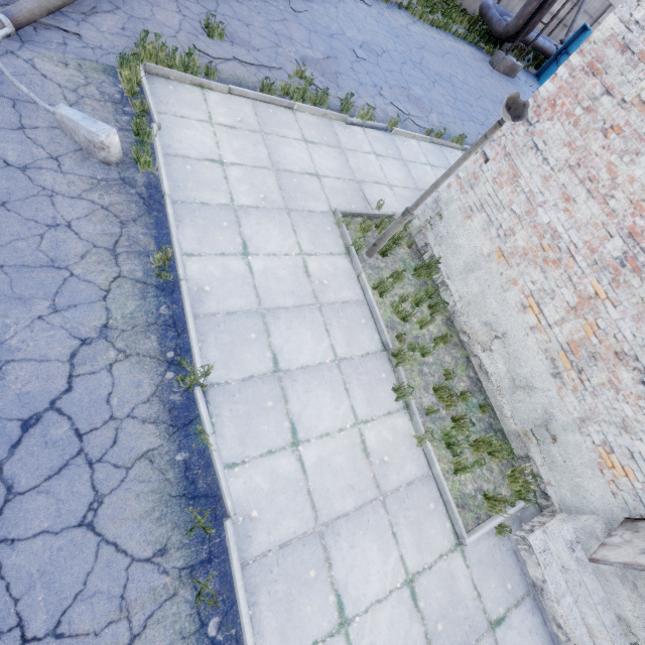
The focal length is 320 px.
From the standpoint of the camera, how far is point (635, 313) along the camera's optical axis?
4246mm

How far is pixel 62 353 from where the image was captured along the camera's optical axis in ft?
11.8

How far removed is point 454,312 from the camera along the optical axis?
262 inches

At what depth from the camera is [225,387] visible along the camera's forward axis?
13.8ft

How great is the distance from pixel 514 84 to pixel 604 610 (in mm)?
21420

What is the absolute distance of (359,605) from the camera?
380 centimetres

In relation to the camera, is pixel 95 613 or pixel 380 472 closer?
pixel 95 613

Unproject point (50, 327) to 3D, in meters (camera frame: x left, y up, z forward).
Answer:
(3.09, -0.05, 3.67)

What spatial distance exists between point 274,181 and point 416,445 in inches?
210

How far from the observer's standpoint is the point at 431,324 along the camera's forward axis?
6379mm

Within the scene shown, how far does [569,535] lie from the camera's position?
189 inches

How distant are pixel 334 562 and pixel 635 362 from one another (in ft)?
15.4

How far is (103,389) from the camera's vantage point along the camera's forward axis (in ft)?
11.9

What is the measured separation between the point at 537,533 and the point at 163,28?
11601 millimetres

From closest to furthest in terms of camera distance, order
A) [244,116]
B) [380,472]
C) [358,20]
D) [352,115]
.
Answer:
[380,472], [244,116], [352,115], [358,20]

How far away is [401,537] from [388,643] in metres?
1.07

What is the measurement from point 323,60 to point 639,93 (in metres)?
7.51

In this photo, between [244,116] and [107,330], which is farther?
[244,116]

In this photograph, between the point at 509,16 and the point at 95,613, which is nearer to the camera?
the point at 95,613

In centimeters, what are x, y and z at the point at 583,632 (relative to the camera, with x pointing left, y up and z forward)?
(-368, -438, 455)

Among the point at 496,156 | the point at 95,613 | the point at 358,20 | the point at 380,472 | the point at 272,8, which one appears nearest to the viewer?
the point at 95,613

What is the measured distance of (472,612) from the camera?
4.32 metres

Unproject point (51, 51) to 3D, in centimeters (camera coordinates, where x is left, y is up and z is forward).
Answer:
(443, 443, 528)
